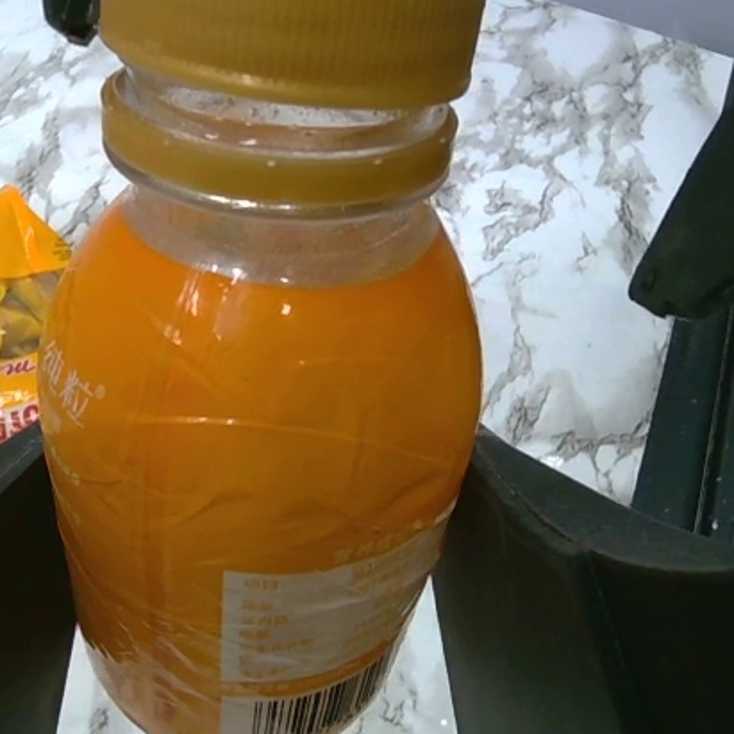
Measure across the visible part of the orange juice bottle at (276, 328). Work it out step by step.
Actual size: about 5.5 cm
Endpoints: (54, 308), (479, 347)
Size in pixels = sqrt((479 - 54)^2 + (347 - 308)^2) = 427 px
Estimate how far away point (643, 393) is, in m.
0.380
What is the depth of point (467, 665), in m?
0.105
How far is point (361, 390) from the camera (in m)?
0.077
